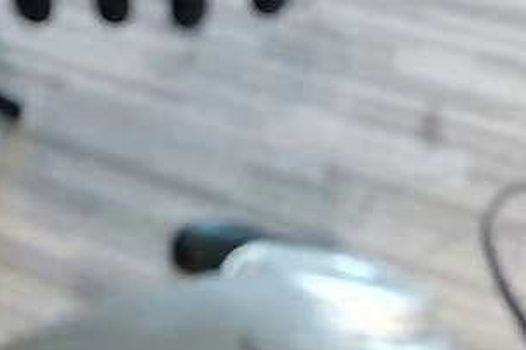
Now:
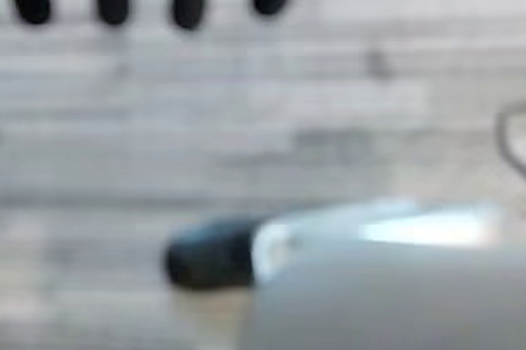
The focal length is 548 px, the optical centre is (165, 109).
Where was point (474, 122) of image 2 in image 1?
[504, 212]
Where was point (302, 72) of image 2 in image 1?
[355, 112]
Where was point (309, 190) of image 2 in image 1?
[324, 222]
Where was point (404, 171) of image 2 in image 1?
[420, 235]
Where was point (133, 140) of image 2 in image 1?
[179, 125]
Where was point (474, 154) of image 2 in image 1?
[493, 241]
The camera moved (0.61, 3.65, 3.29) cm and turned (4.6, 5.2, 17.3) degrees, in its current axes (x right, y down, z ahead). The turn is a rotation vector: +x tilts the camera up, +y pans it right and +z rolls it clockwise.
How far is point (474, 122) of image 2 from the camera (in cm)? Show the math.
In image 1: (504, 212)
Lens distortion: small
With the camera's turn undone = (504, 212) rotated by (-4.6, -5.2, -17.3) degrees = (463, 156)
Parallax in y = 156 − 122 = 34 px
Pixels from centre = 156 − 109 = 47 px
Depth = (focal length × move down − pixels from centre × move ahead) / parallax = (548 × 3.65 − 47 × 3.29) / 34 = (2000.2 − 154.63) / 34 = 1845.57 / 34 = 54.3 cm
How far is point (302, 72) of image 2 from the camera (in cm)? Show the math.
In image 1: (355, 112)
Lens distortion: small
With the camera's turn undone = (355, 112) rotated by (-4.6, -5.2, -17.3) degrees = (301, 107)
Parallax in y = 107 − 72 = 35 px
Pixels from centre = 107 − 109 = -2 px
Depth = (focal length × move down − pixels from centre × move ahead) / parallax = (548 × 3.65 − (-2) × 3.29) / 35 = (2000.2 − (-6.58)) / 35 = 2006.78 / 35 = 57.3 cm
